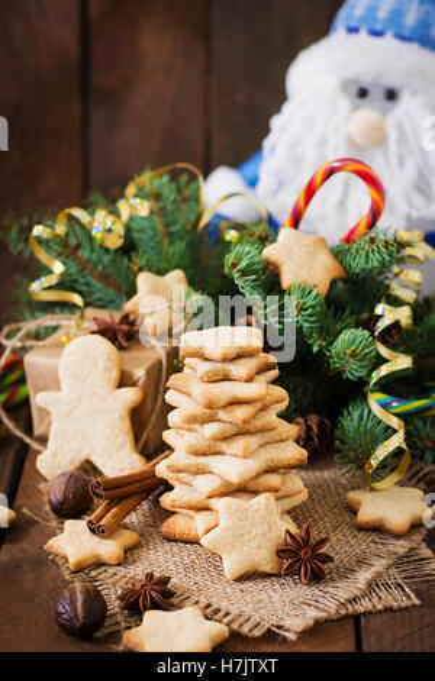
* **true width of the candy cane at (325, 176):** 53 mm
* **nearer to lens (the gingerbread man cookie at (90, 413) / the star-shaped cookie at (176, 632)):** the star-shaped cookie
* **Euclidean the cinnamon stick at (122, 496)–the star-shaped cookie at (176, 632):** 107 mm
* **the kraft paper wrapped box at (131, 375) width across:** 83 mm
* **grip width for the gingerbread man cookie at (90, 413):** 56 mm
